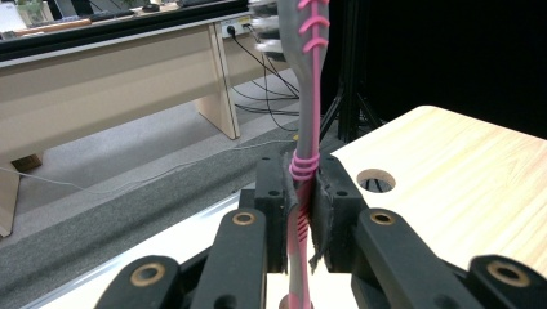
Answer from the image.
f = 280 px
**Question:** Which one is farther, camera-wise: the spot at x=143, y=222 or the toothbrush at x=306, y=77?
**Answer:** the spot at x=143, y=222

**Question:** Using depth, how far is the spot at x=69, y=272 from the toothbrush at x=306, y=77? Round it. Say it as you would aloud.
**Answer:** one hundred thirty-nine centimetres

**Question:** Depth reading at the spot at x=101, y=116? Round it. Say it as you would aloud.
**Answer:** one hundred twenty-nine centimetres

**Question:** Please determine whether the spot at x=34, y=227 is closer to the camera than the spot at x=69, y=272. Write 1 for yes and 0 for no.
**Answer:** 0

